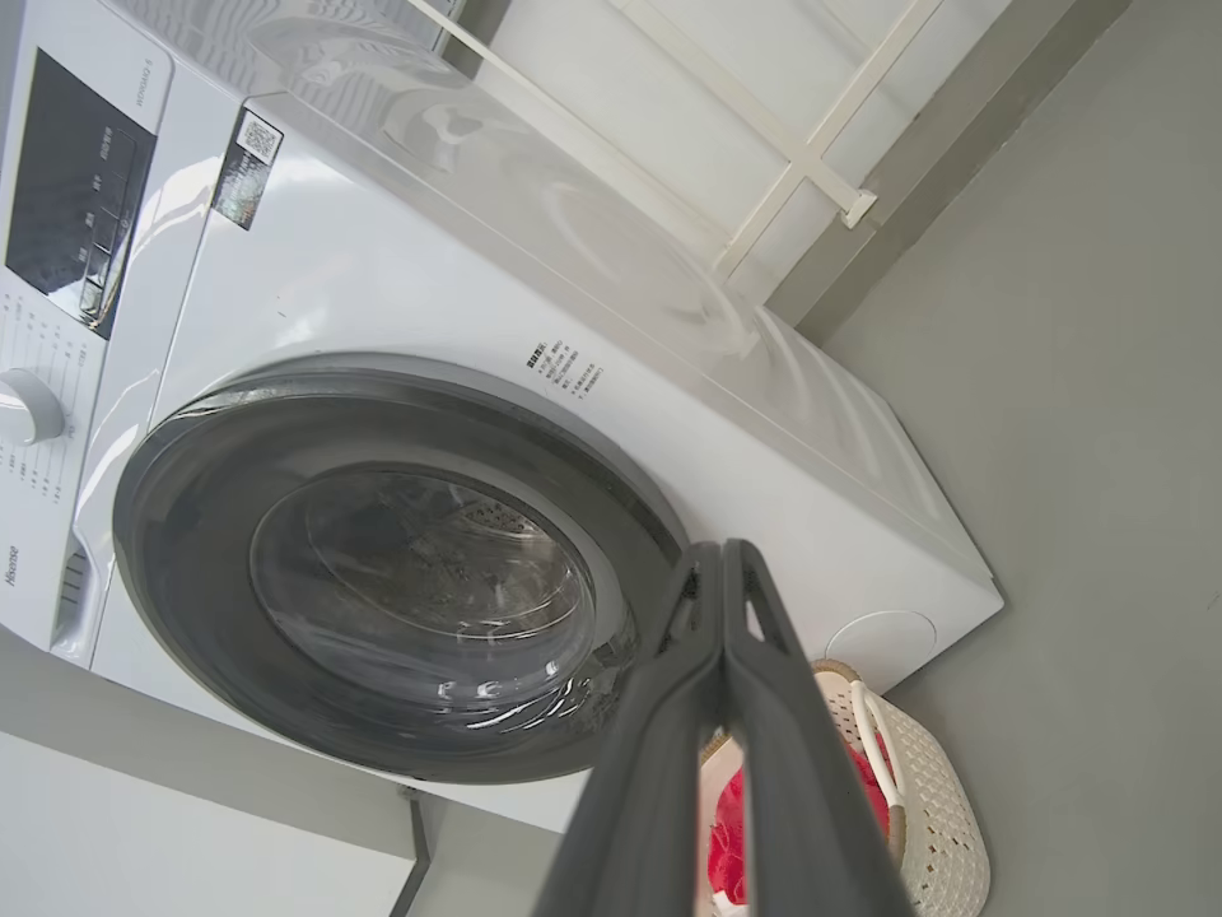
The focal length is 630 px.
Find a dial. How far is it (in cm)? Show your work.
Pixel: (15, 408)
Edge pixels: (10, 369), (32, 445)
Size in the image = √((32 - 10)² + (445 - 369)²) = 79 px
Real size ≈ 5.7 cm
Depth = focal length · real size / size in the image = 630 · 5.7 / 79 = 45.5 cm
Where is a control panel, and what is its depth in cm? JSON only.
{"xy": [79, 191], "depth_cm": 37.6}
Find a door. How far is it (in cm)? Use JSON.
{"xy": [396, 587], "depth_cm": 61.8}
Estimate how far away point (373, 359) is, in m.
0.420
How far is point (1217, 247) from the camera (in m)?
0.610
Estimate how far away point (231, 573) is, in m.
0.525
